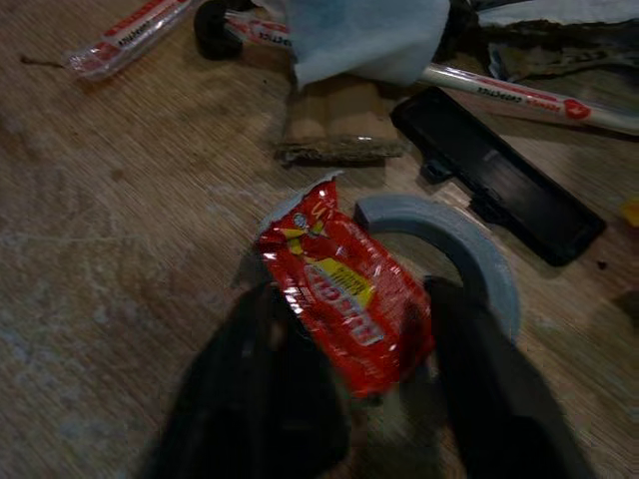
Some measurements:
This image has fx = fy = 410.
the red snack wrapper near (362, 308) breadth (cm) ... 3
the red snack wrapper near (362, 308) longest visible dimension (cm) ... 6
